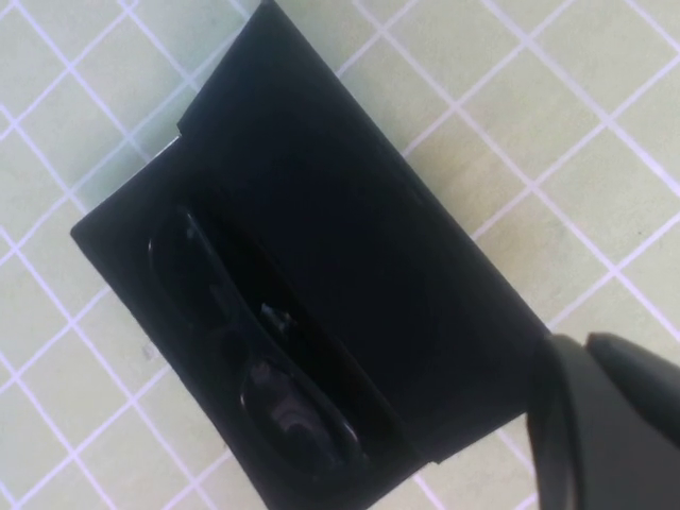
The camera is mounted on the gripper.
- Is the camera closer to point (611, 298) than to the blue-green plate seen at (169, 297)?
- I don't see any blue-green plate in this image.
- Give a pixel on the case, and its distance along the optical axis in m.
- (351, 244), 0.23 m
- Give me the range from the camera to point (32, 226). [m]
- Roughly 0.31 m
